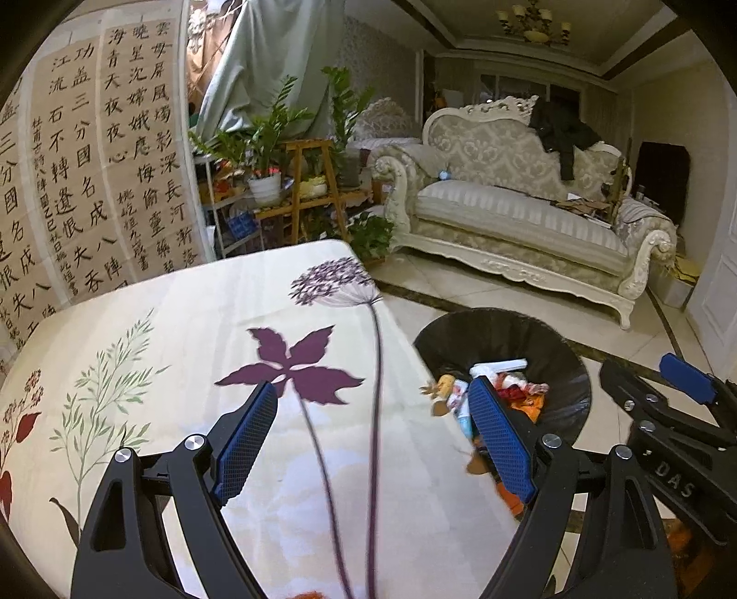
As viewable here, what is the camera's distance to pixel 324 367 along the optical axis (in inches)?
9.77

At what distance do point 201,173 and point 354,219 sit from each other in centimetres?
87.4

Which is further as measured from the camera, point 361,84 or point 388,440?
point 361,84

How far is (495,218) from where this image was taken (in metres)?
1.29

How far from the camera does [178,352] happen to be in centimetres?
25.9

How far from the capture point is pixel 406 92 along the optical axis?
134.41 inches

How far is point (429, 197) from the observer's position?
4.683 ft

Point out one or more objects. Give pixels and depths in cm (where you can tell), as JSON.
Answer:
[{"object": "small orange scrap", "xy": [308, 594]}, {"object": "flower-print tablecloth", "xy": [184, 349], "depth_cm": 26.2}]

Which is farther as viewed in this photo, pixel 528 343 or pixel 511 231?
pixel 511 231

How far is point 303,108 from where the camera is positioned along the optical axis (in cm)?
106.7

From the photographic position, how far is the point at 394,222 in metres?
1.62

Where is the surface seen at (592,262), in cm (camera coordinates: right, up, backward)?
(113.1, 24.3, -110.9)

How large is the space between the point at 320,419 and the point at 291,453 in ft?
0.12

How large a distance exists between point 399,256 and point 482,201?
0.64m

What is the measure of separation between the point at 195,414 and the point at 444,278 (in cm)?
149.9

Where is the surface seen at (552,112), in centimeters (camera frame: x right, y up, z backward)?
(124.2, 135.5, -127.6)

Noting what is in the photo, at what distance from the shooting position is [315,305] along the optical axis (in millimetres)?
323

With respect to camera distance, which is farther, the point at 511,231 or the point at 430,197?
the point at 430,197
